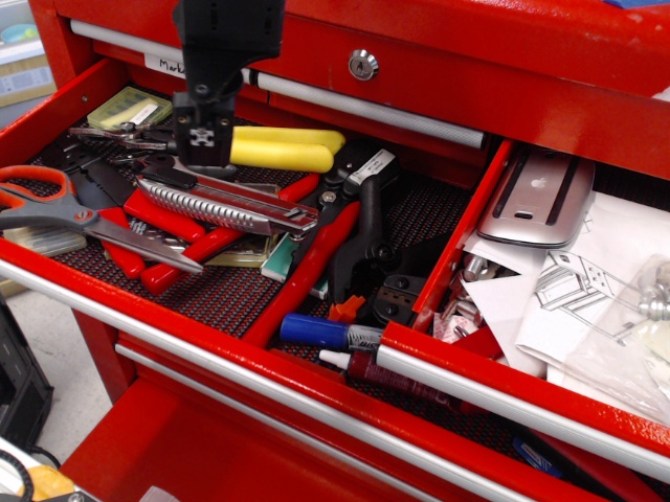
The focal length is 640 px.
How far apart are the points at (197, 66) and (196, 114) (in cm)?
2.2
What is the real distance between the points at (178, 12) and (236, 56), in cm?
3.1
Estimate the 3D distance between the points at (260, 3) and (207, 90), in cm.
4.4
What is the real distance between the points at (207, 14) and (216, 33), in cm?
1.1
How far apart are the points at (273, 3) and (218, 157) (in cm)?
8.7
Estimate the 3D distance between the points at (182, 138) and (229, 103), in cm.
3.0
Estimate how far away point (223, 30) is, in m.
0.286
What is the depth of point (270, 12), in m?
0.280
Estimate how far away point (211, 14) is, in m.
0.279
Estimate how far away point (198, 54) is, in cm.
29.0
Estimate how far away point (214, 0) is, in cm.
27.3
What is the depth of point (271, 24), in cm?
28.5
